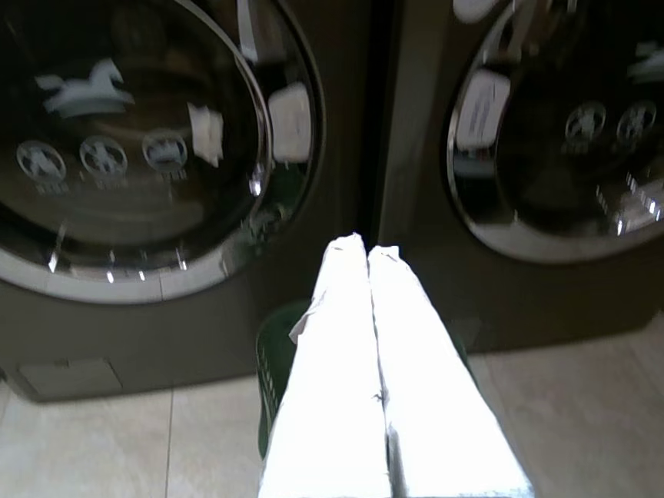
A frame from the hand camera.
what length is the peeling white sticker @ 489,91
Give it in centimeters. 10.0 cm
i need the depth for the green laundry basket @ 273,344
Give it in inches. 32.0 in
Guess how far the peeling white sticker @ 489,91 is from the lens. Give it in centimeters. 61.8 cm
